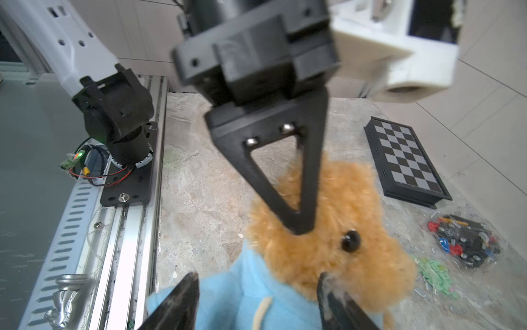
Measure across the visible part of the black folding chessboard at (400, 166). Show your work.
Actual size ≈ 25.7 cm
Opposite edges: (373, 117), (422, 204)
Size in pixels = √((422 − 373)² + (204 − 117)²) = 100 px
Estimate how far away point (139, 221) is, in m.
0.303
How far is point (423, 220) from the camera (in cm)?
40.2
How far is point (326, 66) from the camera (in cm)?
7.6
